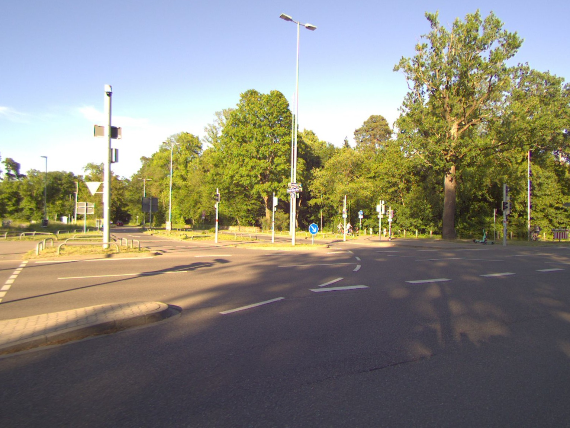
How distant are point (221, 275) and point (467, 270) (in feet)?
22.4

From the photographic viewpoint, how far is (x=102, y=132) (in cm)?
1366

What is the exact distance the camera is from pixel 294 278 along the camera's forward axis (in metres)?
8.29

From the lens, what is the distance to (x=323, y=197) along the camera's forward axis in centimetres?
5602

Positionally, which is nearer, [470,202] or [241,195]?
[470,202]

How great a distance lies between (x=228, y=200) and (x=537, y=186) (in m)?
44.0

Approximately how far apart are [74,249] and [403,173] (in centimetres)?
5062

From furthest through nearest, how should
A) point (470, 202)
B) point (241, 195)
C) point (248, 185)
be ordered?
point (241, 195) > point (248, 185) > point (470, 202)

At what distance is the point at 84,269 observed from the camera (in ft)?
28.9

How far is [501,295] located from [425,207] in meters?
40.0

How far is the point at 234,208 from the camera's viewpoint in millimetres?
62355

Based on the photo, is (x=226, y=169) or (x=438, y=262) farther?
(x=226, y=169)

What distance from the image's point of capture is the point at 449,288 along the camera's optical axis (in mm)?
7729

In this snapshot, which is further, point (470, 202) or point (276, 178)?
point (276, 178)

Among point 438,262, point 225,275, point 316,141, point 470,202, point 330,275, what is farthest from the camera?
point 316,141

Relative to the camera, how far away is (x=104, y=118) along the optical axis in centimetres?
1361

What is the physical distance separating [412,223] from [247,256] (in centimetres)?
4037

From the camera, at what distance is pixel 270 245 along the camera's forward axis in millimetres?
18094

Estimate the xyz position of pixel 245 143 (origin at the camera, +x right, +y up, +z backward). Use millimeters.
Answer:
(-5738, 9727, -52825)

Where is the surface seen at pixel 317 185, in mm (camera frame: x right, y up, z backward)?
(4851, 4180, -55712)

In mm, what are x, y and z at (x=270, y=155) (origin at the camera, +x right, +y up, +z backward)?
(-2279, 8601, -56288)

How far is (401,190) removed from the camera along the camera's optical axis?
55.0 metres

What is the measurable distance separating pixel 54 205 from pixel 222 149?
2769 centimetres
